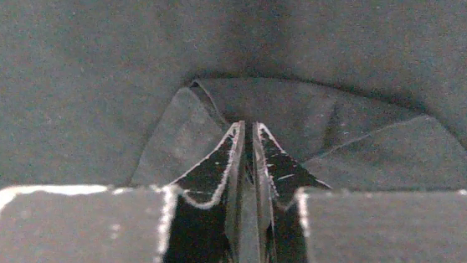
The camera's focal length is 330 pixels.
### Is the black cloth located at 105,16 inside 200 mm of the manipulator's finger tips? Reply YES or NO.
YES

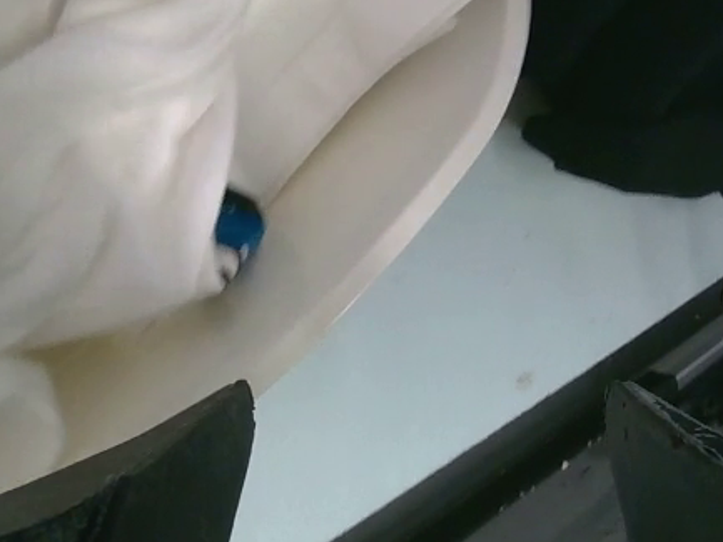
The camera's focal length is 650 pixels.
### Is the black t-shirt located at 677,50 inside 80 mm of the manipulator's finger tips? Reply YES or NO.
NO

